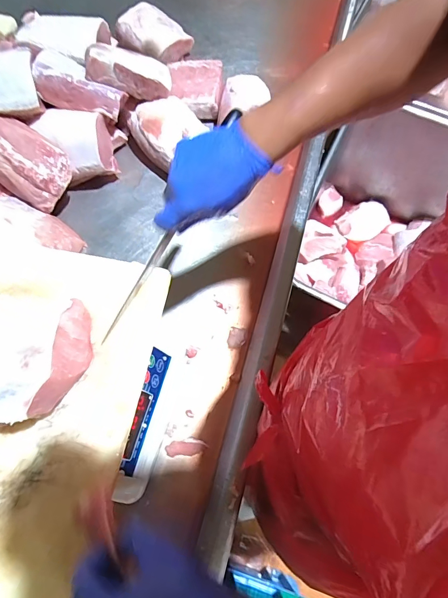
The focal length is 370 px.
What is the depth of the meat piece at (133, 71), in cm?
70.5
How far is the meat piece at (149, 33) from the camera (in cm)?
86.9
